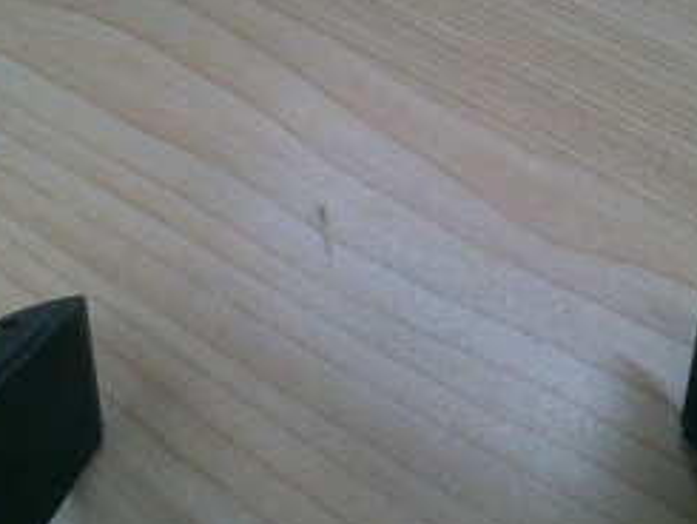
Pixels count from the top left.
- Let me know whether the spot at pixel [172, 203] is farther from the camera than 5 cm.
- Yes
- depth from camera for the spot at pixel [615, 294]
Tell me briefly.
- In this image, the depth of the spot at pixel [615, 294] is roughly 10.9 cm.
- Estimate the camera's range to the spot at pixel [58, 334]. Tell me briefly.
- The distance between the lens and the spot at pixel [58, 334] is 7.1 cm.
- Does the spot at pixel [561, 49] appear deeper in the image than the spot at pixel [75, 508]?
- Yes
